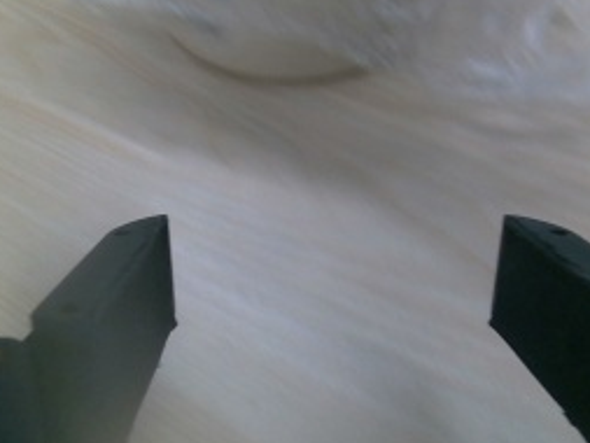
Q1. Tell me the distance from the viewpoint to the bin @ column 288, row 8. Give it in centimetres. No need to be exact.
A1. About 16 cm

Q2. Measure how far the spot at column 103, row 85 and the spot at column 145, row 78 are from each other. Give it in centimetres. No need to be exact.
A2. About 2 cm

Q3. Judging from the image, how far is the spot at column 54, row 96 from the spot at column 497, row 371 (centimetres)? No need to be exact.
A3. About 20 cm

